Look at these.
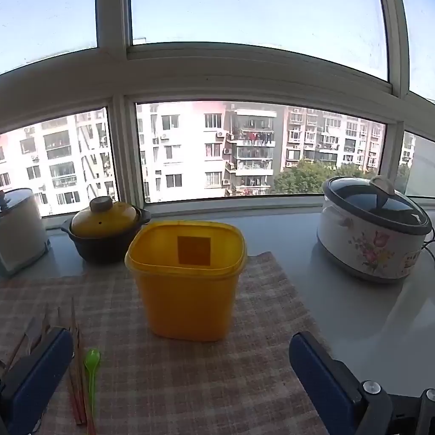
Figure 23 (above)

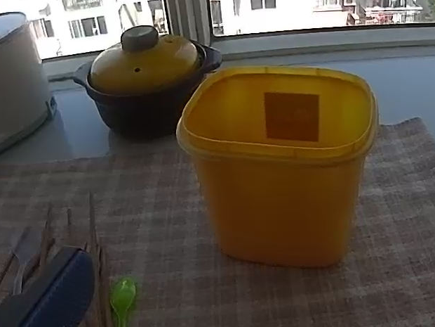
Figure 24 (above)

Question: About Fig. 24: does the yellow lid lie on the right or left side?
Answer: Left.

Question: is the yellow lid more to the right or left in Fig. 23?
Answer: Left.

